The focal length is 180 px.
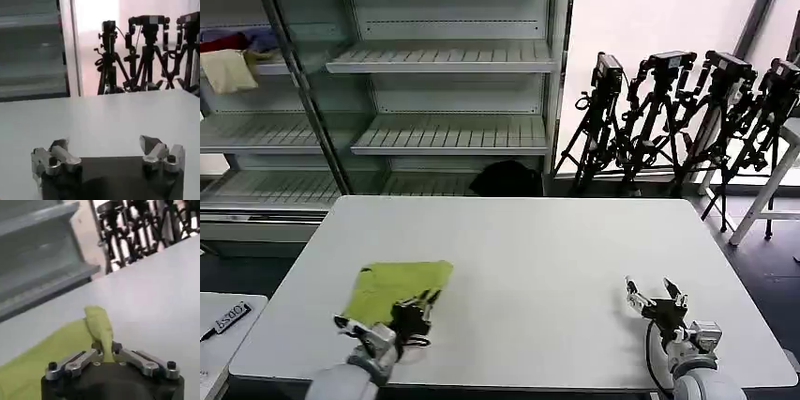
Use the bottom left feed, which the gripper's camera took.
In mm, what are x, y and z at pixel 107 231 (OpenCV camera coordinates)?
(51, -487, 1277)

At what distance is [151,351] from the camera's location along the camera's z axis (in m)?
0.24

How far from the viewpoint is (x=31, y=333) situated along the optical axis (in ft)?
1.32

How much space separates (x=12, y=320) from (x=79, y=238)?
99.2 centimetres

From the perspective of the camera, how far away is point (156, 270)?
521 mm

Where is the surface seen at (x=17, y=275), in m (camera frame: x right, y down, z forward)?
(-0.576, -0.173, 1.237)

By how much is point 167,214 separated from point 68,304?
4.474 feet

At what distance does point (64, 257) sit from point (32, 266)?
23.8cm

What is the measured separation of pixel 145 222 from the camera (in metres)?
1.33

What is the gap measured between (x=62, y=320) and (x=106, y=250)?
656 mm

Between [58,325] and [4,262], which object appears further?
[4,262]

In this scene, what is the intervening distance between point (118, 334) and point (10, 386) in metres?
0.18

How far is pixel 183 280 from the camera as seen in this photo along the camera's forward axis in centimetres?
40.7

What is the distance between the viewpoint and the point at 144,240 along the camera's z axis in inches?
53.01

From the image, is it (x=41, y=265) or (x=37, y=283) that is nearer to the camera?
(x=37, y=283)

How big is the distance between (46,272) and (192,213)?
126.5cm

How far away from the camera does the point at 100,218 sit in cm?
125.6

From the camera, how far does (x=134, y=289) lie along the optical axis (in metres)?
0.44

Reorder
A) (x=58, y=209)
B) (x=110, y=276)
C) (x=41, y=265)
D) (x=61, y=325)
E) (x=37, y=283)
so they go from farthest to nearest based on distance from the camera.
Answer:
(x=41, y=265), (x=37, y=283), (x=58, y=209), (x=110, y=276), (x=61, y=325)

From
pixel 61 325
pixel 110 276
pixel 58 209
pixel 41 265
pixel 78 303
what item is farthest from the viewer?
pixel 41 265

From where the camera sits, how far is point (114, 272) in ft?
2.06

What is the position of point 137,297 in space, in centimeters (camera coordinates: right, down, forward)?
(8.2, -0.5, 40.1)

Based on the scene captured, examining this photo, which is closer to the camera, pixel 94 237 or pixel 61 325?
pixel 61 325
